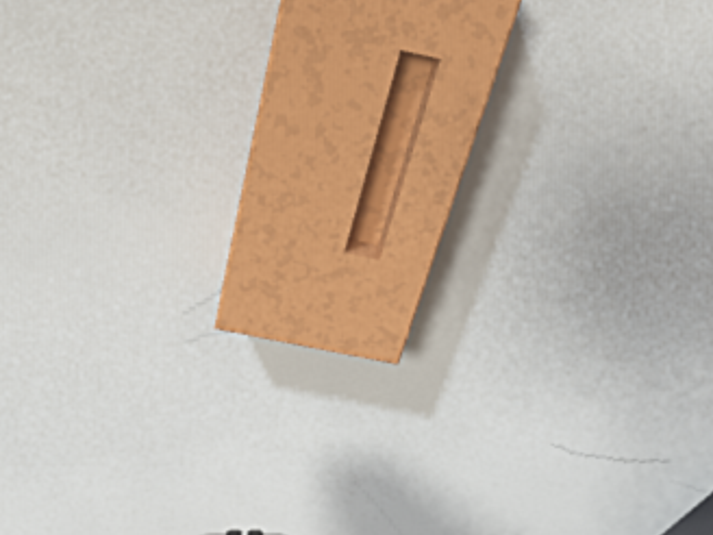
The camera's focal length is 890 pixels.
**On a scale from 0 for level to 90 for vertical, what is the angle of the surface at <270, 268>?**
About 0°.

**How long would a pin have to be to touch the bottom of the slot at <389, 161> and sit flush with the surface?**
About 0.5 cm.

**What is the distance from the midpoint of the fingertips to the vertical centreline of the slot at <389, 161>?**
About 5.4 cm.

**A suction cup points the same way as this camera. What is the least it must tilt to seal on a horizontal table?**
About 30°.

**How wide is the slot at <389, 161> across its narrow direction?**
About 0.6 cm.

